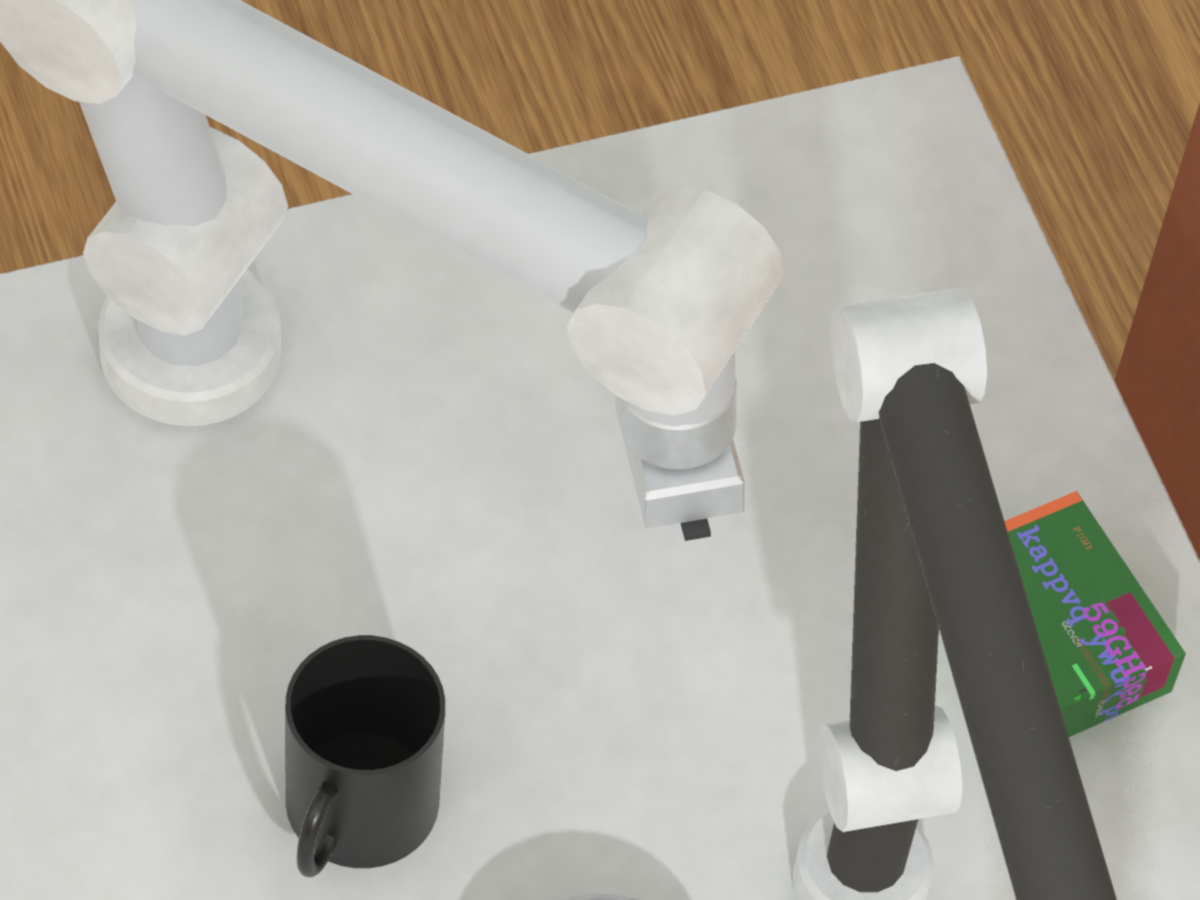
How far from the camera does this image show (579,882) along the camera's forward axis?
91.45 inches

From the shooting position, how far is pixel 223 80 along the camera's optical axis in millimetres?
2207

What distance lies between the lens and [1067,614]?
2.387 m

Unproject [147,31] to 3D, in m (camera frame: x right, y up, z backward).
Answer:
(-0.248, 0.229, -2.212)

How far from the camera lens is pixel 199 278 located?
2.348 m

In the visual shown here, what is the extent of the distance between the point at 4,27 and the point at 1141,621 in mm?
748

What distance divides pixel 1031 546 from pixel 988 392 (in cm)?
15.0

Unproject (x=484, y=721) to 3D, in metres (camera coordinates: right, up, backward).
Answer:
(-0.068, -0.160, -2.377)

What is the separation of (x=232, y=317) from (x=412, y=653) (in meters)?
0.285

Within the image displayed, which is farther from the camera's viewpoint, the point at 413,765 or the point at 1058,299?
the point at 1058,299

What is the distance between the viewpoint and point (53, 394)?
8.143 feet

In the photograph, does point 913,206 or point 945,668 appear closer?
point 945,668

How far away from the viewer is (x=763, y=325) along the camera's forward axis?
100.19 inches

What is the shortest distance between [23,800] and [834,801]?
1.559 feet

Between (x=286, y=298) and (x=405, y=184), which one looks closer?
(x=405, y=184)

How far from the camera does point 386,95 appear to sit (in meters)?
2.202

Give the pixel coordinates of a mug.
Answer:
(362, 728)

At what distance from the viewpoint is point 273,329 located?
2.477 m
